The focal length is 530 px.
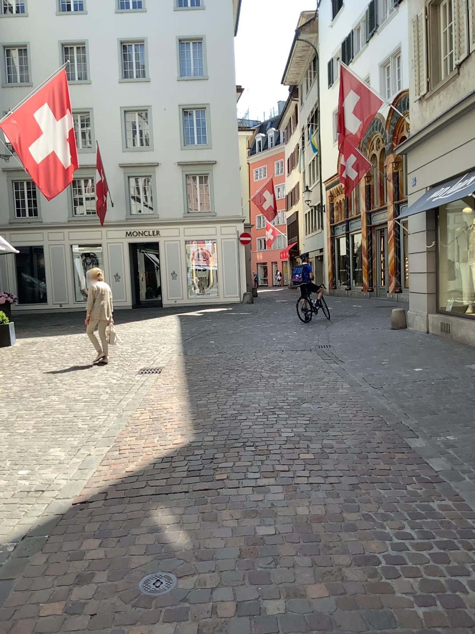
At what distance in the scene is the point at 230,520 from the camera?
10.2ft

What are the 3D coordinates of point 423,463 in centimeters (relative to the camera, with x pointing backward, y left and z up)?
(-394, -138, -110)

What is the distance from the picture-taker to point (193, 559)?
2709 millimetres

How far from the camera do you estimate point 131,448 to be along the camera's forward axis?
445 cm

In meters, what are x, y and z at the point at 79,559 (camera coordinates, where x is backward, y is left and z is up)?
(-2.79, 0.84, -1.29)

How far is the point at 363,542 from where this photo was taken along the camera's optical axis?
282cm

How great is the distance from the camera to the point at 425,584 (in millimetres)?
2453

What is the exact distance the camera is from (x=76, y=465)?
411 centimetres

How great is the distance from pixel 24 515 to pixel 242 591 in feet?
5.37

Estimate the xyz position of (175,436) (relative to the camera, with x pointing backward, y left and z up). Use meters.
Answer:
(-4.71, 0.56, -1.08)

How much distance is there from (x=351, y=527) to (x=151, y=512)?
122cm

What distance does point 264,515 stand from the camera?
3146 mm

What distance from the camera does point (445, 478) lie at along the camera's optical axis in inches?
144

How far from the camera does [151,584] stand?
99.3 inches
